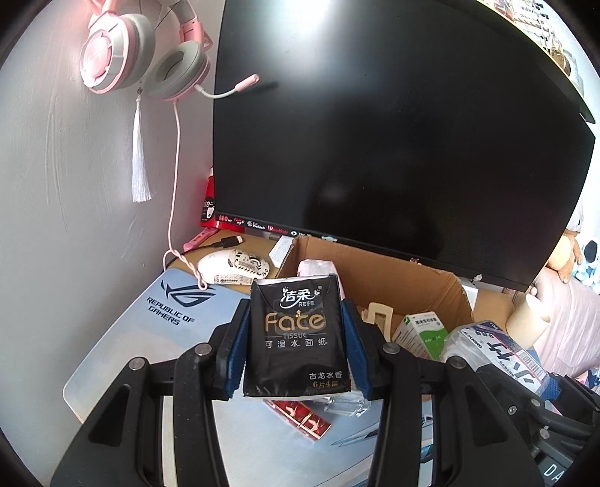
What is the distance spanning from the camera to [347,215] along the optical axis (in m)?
0.293

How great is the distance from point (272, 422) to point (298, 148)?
1.003ft

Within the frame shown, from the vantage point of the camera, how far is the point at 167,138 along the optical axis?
1.015 feet

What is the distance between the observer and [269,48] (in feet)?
0.608

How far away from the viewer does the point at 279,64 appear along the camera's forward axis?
0.644 feet

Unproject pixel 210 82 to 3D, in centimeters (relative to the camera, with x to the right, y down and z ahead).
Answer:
(-11.7, -22.1, 24.0)

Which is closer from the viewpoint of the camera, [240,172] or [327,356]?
[327,356]

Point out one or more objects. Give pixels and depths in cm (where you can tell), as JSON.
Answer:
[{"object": "dark monitor", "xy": [394, 131], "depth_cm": 21.7}, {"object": "green-and-white carton", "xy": [423, 332], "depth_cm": 21.7}, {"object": "pink packet", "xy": [317, 267], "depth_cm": 23.5}, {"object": "beige hair clip", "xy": [379, 315], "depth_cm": 29.4}, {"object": "clear floss-stick case", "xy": [498, 352]}, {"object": "black Face tissue pack", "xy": [296, 336], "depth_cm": 10.1}]

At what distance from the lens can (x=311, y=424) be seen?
0.569 ft

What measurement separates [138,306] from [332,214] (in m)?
0.310

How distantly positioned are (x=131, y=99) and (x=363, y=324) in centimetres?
36.0

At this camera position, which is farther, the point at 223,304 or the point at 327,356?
the point at 223,304

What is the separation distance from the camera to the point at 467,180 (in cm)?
22.3

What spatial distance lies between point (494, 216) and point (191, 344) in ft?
1.458

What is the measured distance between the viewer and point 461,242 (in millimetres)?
275

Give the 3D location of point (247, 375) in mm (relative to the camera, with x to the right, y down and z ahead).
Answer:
(-22, 58, 89)

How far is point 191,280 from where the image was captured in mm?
343

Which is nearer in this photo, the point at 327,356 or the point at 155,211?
the point at 327,356
